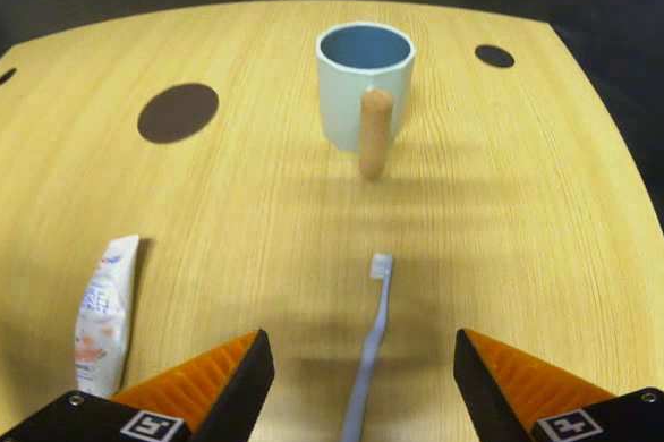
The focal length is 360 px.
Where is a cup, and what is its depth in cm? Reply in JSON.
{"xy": [363, 50], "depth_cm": 29.9}
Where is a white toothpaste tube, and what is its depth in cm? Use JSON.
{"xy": [101, 328], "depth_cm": 19.1}
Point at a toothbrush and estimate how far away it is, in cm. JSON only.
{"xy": [383, 257], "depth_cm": 25.9}
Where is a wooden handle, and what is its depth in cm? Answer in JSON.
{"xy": [379, 101], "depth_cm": 22.2}
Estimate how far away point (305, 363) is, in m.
0.213
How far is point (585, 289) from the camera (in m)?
0.244
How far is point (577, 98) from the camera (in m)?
0.384
